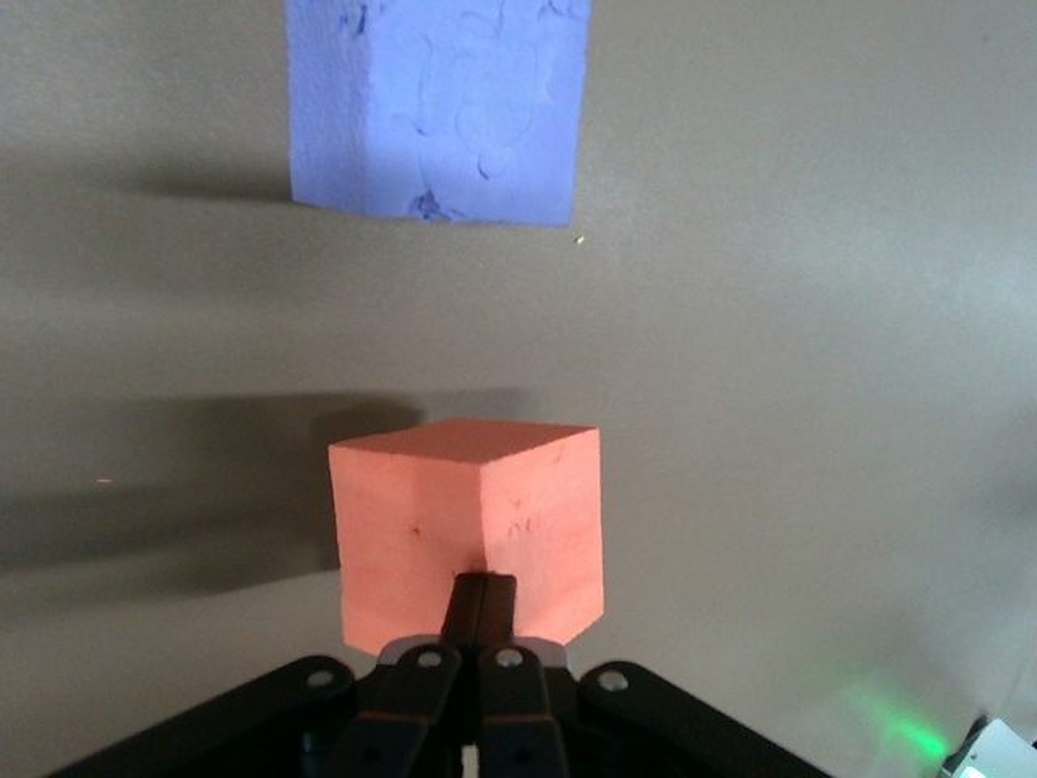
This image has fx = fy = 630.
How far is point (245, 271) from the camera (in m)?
0.188
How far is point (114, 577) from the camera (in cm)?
19.4
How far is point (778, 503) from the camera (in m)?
0.404
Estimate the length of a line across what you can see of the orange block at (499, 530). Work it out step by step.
True size ≈ 8.0 cm
Opposite edges: (338, 539), (600, 526)
Size in pixels = √((600 − 338)² + (539 − 526)²) = 262 px
